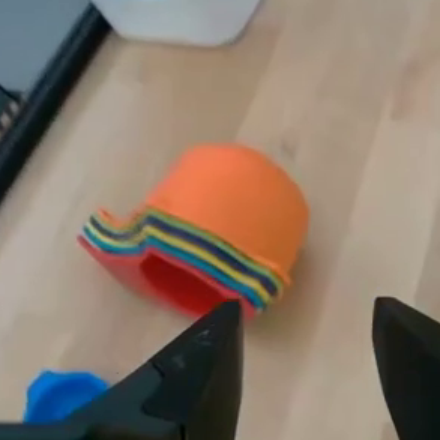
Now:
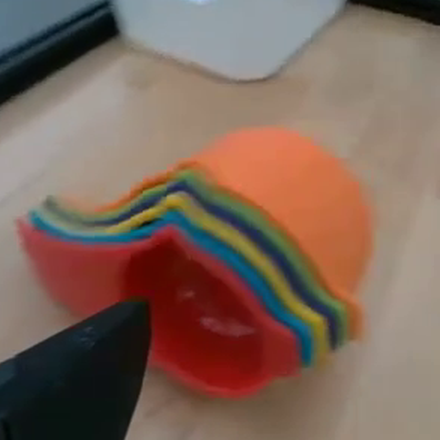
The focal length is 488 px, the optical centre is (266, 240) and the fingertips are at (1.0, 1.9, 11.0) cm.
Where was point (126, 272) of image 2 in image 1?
[145, 270]
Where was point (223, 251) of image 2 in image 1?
[187, 256]
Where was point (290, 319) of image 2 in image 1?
[239, 288]
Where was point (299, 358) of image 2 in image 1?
[251, 307]
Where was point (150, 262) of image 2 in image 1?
[156, 260]
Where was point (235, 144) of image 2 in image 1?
[187, 171]
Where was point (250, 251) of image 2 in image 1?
[202, 253]
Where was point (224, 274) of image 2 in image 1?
[192, 270]
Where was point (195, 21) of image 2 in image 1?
[162, 12]
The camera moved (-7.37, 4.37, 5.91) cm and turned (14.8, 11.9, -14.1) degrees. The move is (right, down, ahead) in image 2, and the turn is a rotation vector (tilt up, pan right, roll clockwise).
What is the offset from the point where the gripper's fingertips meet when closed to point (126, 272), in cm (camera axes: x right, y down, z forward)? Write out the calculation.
Match in image 1: (145, 270)
Lens distortion: small
Corrected for the turn = (145, 270) rotated by (-14.8, -11.9, 14.1) degrees = (1, 360)
Disparity in x = 1 - 126 = -125 px
Pixels from centre = 1 - 266 = -265 px
Depth = (focal length · move right - pixels from centre · move ahead) / disparity = (488 · (-7.37) - (-265) · 5.91) / (-125) = (-3596.56 - (-1566.15)) / (-125) = -2030.41 / (-125) = 16.2 cm
Right of the camera = (x - centre x) · depth / focal length = (126 - 266) · 16.2 / 488 = -4.6 cm
Down from the camera = (y - centre y) · depth / focal length = (272 - 240) · 16.2 / 488 = 1.1 cm
Offset = (right, down, depth) - fingertips = (-4.6, 1.1, 16.2) - (1.0, 1.9, 11.0) = (-5.6, -0.8, 5.2) cm
Between the fingers? no
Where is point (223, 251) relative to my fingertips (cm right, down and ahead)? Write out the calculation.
Match in image 1: (187, 256)
Lens distortion: small
Corrected for the turn = (187, 256) rotated by (-14.8, -11.9, 14.1) degrees = (55, 355)
Disparity in x = 55 - 223 = -168 px
Pixels from centre = 55 - 266 = -211 px
Depth = (focal length · move right - pixels from centre · move ahead) / disparity = (488 · (-7.37) - (-211) · 5.91) / (-168) = (-3596.56 - (-1247.01)) / (-168) = -2349.55 / (-168) = 14.0 cm
Right of the camera = (x - centre x) · depth / focal length = (223 - 266) · 14.0 / 488 = -1.2 cm
Down from the camera = (y - centre y) · depth / focal length = (251 - 240) · 14.0 / 488 = 0.3 cm
Offset = (right, down, depth) - fingertips = (-1.2, 0.3, 14.0) - (1.0, 1.9, 11.0) = (-2.2, -1.6, 3.0) cm
Between the fingers? no
